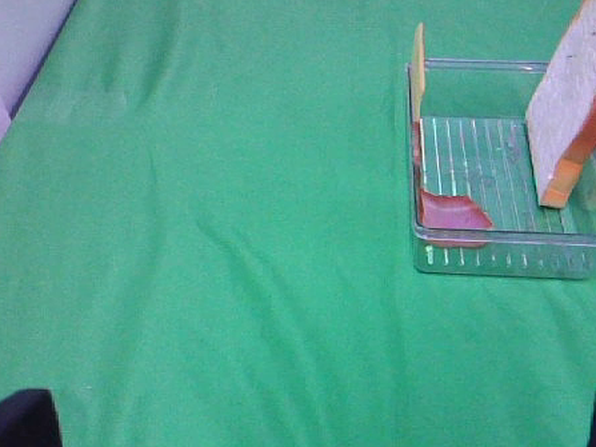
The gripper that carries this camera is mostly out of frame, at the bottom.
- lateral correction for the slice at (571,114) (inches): 7.0 to the right
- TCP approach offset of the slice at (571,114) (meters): 0.361
